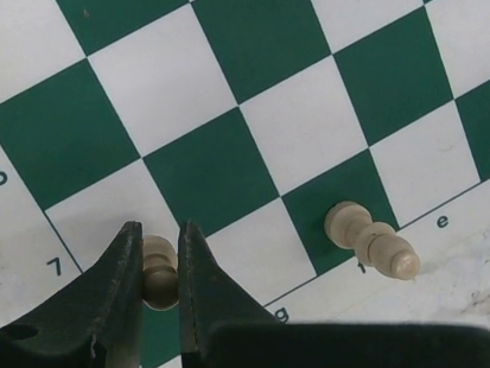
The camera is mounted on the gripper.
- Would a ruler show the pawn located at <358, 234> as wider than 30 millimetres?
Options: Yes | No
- No
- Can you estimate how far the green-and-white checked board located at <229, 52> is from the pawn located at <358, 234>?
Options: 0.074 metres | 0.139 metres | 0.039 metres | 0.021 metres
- 0.074 metres
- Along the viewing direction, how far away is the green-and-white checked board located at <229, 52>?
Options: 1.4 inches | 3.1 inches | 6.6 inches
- 6.6 inches
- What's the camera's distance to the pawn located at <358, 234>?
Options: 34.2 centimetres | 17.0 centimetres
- 17.0 centimetres
